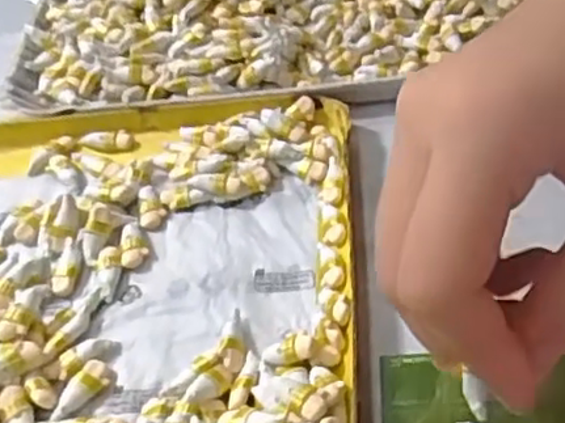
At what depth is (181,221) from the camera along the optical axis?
1.026 ft

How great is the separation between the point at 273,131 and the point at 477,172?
166 mm

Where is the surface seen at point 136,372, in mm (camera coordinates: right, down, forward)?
(-45, 52, 269)

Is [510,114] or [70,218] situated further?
[70,218]

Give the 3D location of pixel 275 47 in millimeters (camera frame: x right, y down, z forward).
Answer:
(-1, -70, 349)

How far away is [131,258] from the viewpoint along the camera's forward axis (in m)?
0.30

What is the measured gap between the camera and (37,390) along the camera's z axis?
0.26m

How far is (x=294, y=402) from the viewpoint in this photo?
0.23m

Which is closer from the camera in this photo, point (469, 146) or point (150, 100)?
point (469, 146)

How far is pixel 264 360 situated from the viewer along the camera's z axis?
255 millimetres

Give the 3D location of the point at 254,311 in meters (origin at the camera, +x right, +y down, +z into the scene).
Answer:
(-0.008, 0.034, 0.276)

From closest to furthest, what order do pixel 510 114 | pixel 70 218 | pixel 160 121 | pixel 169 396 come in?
pixel 510 114, pixel 169 396, pixel 70 218, pixel 160 121

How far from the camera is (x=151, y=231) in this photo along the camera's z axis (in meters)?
0.31

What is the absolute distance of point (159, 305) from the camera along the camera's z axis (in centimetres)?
28.4

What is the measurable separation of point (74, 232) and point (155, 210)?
1.13 inches

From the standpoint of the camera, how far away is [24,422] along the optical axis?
25.7cm

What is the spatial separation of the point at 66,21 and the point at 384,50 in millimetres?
148

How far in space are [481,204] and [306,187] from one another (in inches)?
5.89

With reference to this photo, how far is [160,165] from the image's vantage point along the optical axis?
33.4 centimetres

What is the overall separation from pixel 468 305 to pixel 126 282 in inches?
6.29

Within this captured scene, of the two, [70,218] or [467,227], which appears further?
[70,218]

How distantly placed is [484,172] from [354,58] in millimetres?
197

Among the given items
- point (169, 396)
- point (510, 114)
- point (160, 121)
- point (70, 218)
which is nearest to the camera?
point (510, 114)
